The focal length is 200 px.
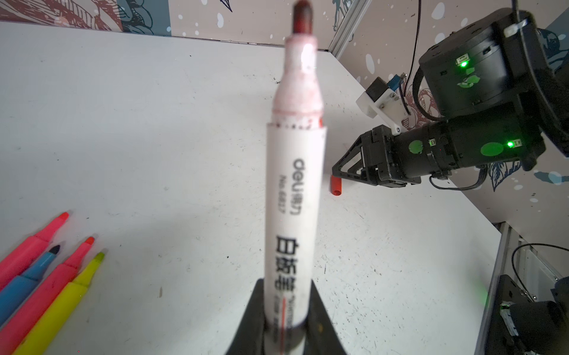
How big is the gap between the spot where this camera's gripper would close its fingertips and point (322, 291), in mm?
187

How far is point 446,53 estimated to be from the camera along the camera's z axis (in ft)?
0.568

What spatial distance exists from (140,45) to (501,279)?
31.52 inches

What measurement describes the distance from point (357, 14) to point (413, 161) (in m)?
0.656

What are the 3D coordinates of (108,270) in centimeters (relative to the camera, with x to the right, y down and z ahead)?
(-16.2, 8.4, 18.5)

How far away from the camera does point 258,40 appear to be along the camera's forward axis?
57.6 cm

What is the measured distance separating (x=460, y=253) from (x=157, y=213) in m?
0.531

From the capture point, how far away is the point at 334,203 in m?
0.338

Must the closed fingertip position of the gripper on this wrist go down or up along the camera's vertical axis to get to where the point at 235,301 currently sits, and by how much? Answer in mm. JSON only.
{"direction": "down", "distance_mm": 75}

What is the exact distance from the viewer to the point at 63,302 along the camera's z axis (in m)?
0.157

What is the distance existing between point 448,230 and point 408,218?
0.112 metres

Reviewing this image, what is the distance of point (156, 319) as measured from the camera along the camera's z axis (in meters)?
0.180

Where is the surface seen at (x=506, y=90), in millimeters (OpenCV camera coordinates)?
(188, -65, 168)

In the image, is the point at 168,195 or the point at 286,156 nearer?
the point at 286,156

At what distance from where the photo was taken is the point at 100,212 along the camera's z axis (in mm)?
206

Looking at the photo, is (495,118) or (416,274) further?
(416,274)

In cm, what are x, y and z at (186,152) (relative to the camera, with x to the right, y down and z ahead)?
(-13.6, -2.7, 28.2)

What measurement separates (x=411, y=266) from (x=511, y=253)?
1.137 feet

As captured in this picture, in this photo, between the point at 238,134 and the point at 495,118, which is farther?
the point at 238,134

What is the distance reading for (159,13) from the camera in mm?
408

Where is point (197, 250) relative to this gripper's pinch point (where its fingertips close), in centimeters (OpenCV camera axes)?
(-9.4, 2.9, 12.8)

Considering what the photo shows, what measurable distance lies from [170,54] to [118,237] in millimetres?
328

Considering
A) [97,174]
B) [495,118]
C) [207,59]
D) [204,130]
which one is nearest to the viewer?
[495,118]

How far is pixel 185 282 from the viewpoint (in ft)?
0.664

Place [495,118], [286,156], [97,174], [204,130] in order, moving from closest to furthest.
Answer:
1. [286,156]
2. [495,118]
3. [97,174]
4. [204,130]

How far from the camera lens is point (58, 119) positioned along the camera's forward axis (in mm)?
239

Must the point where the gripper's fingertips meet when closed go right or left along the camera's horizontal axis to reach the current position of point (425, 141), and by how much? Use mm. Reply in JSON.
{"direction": "right", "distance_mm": 163}
